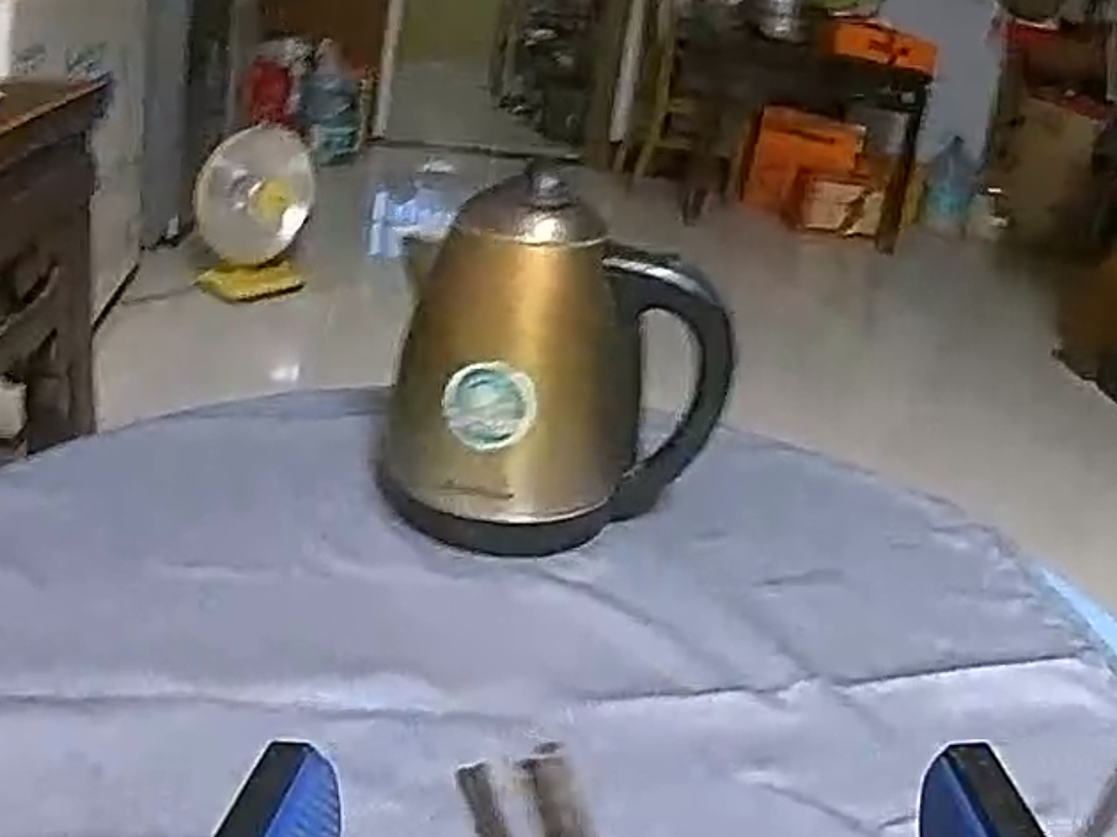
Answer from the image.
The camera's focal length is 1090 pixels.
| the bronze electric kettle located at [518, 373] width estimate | 20.3 cm |
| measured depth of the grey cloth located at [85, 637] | 53.0 cm |
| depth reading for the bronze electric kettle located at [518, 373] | 63.8 cm |
